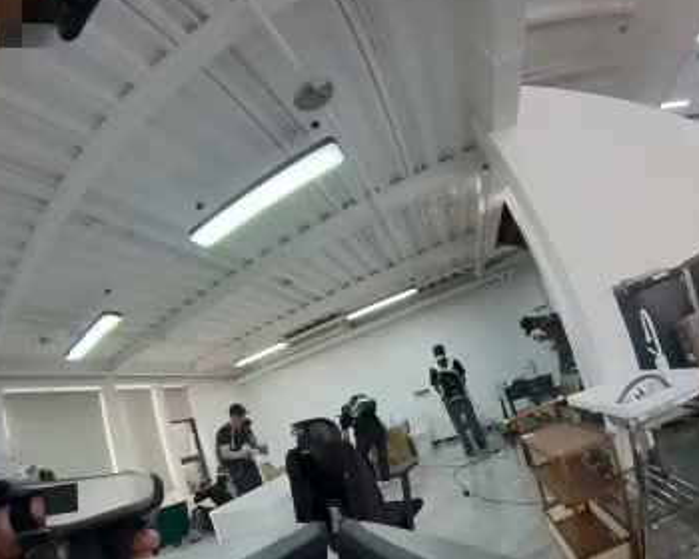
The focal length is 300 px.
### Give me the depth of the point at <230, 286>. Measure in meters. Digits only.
3.48

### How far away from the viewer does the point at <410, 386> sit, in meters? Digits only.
4.35

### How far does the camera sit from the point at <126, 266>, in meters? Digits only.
2.58

